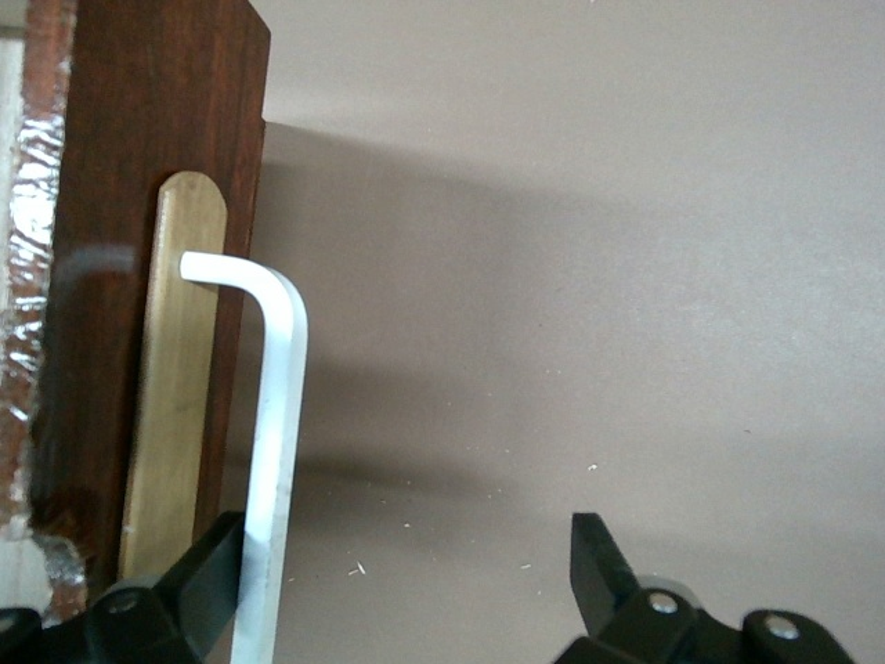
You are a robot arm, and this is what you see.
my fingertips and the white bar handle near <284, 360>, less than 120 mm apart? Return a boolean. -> true
